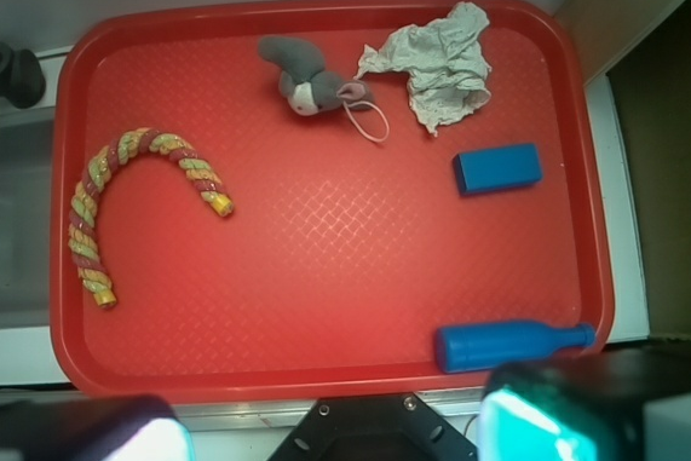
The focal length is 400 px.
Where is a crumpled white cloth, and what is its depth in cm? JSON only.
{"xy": [443, 69], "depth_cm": 29.1}
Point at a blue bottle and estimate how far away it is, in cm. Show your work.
Location: (511, 343)
Opposite edges: (435, 351), (595, 336)
Size in pixels = sqrt((595 - 435)**2 + (351 - 336)**2) = 161 px
Actual size ~ 11.2 cm
Distance = focal length * actual size / size in pixels = 400 * 11.2 / 161 = 27.8 cm
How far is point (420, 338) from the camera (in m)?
0.30
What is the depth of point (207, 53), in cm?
30.8
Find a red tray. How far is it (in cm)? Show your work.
Location: (324, 324)
Opposite edges: (52, 214), (597, 180)
Size in pixels = sqrt((597 - 52)**2 + (214 - 180)**2) = 546 px
Actual size ~ 40.9 cm
Distance = focal length * actual size / size in pixels = 400 * 40.9 / 546 = 30.0 cm
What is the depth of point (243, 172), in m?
0.30
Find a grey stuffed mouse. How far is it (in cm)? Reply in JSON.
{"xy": [305, 80], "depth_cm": 27.2}
